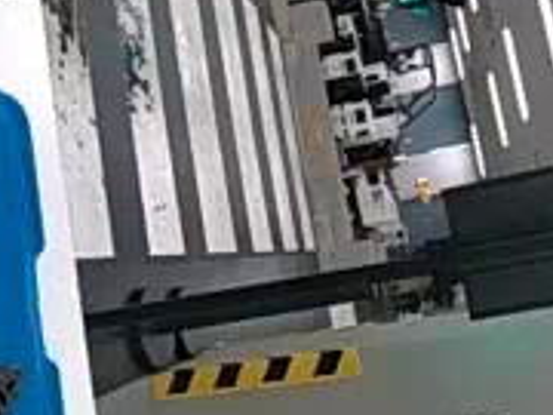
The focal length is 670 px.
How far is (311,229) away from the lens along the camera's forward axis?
674.7 cm

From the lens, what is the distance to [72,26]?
2422 mm

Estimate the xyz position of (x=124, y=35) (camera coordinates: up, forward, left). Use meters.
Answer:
(0.758, 2.883, 0.668)

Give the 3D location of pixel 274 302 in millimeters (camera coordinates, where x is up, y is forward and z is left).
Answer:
(-247, 1759, 5)

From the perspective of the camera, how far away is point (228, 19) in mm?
4776

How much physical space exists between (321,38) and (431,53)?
1.23 m

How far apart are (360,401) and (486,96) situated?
18.097 ft

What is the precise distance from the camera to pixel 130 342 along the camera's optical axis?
2.46m

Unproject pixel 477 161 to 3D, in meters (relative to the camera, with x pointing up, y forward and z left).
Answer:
(0.508, 7.279, -2.182)

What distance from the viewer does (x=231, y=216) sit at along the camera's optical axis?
13.237ft

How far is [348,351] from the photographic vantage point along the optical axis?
243.2 cm

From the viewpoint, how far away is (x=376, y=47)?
24.123 feet

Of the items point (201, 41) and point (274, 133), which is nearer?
point (201, 41)

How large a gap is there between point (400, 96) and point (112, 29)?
5123 mm

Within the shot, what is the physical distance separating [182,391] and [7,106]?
219.2cm

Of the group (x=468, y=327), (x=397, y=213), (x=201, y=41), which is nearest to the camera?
(x=468, y=327)

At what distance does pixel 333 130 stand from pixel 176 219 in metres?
4.71

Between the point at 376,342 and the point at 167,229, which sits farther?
the point at 167,229

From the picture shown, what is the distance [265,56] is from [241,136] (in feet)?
5.29

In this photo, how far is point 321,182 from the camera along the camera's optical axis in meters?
7.47

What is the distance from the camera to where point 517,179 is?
171.1 centimetres

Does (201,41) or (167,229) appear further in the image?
(201,41)

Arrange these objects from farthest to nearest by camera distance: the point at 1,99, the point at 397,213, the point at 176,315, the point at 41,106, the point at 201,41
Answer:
the point at 397,213
the point at 201,41
the point at 176,315
the point at 41,106
the point at 1,99
